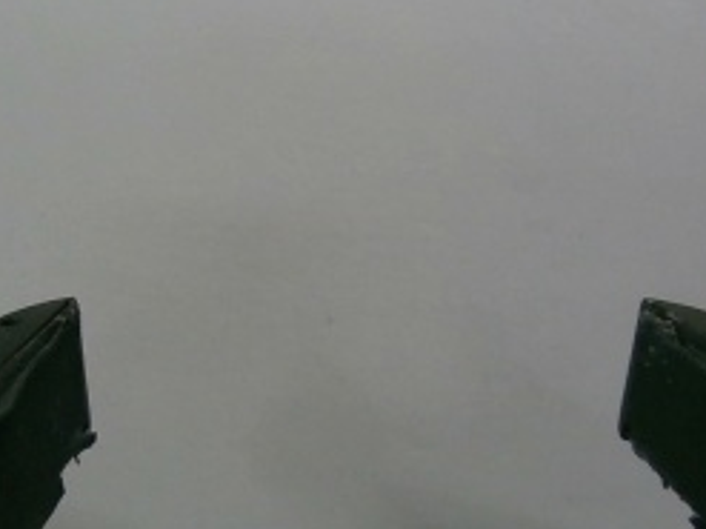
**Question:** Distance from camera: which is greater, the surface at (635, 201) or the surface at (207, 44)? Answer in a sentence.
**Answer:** The surface at (207, 44) sits farther back.

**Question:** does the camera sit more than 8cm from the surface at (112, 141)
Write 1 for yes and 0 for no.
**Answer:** 1

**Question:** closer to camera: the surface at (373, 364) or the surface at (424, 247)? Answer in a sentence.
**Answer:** The surface at (373, 364) is nearer.

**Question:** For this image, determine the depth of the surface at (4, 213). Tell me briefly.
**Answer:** Roughly 17.6cm.

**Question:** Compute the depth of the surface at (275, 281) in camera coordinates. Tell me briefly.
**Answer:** Estimated at 16.9cm.

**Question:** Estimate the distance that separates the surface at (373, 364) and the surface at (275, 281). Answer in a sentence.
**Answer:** They're about 3.5cm apart.

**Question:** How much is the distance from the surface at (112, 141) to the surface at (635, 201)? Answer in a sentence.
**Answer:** I'd say 16.5cm.

